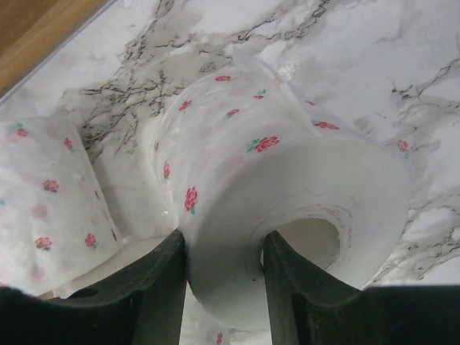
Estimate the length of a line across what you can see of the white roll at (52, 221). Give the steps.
Real size ≈ 12.1 cm
Edge pixels: (52, 118), (52, 288)
Apparent size = 288 − 118 = 170 px
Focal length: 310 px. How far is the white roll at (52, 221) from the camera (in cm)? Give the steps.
Depth = focal length × real size ÷ apparent size = 310 × 12.1 ÷ 170 = 22.1 cm
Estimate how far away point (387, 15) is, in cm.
23.1
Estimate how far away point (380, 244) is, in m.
0.15
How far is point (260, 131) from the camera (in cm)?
11.9
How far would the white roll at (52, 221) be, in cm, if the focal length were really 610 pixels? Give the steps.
Depth = focal length × real size ÷ apparent size = 610 × 12.1 ÷ 170 = 43.4 cm
